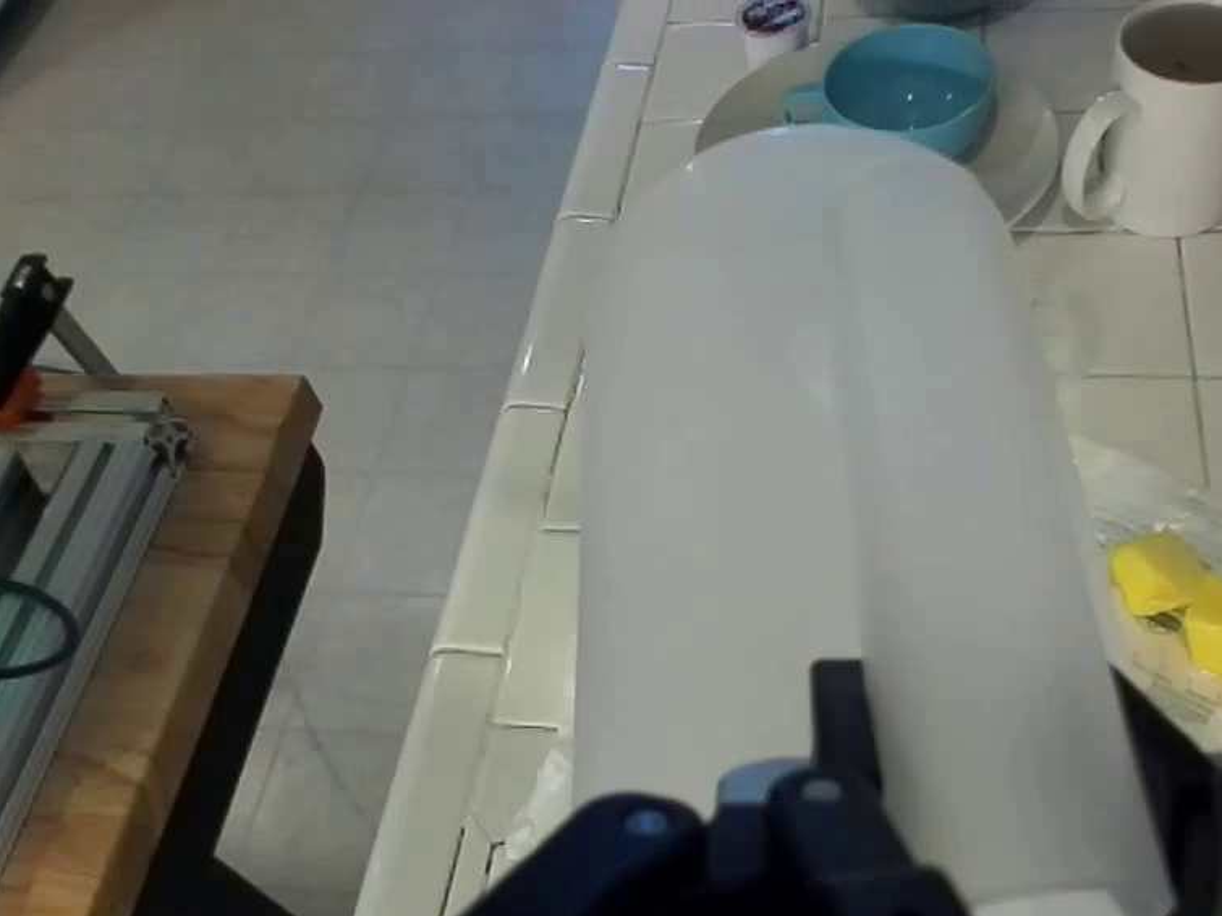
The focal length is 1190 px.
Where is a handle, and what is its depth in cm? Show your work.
Position in the image: (1091, 162)
Endpoints: (1085, 218), (1108, 92)
Apparent size = sqrt((1108 - 1085)**2 + (218 - 92)**2) = 128 px
Real size ~ 6.8 cm
Distance = focal length * real size / apparent size = 1190 * 6.8 / 128 = 63.2 cm
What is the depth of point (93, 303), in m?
2.279
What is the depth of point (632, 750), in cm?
16.9
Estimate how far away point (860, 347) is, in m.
0.185
